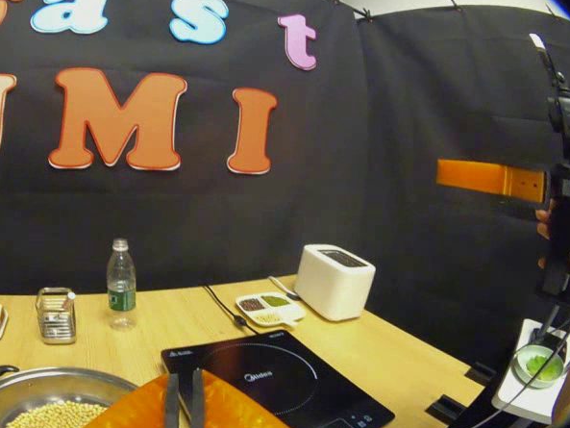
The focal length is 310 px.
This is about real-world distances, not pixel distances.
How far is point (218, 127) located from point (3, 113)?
63.1 centimetres

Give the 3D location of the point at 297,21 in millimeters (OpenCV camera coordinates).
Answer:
(117, -789, 936)

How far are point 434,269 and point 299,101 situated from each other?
845mm

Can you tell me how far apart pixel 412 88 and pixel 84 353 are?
1.29 metres

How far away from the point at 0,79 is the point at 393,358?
1264 mm

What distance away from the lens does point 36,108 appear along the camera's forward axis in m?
0.57

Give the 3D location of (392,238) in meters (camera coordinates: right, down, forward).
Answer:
(0.416, 0.096, 1.119)

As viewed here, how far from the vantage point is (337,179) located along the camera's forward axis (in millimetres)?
1084

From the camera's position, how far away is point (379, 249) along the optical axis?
3.717ft

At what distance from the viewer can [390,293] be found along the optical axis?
46.74 inches

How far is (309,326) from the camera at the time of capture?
2.311ft

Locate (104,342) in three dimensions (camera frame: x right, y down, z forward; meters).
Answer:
(-0.346, 0.305, 0.493)

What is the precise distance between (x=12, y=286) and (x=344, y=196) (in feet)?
3.86

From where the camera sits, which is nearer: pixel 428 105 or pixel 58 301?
pixel 58 301

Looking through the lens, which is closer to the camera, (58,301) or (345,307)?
(58,301)

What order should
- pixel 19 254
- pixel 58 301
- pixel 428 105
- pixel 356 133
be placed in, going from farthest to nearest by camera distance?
pixel 356 133
pixel 428 105
pixel 19 254
pixel 58 301

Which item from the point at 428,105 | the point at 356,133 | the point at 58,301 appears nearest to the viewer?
the point at 58,301

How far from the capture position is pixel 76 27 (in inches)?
22.44

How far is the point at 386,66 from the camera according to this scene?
1.02m

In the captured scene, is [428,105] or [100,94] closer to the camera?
[100,94]

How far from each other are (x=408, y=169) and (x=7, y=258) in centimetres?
135.6

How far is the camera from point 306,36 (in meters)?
0.96

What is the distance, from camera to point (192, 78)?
0.80 meters
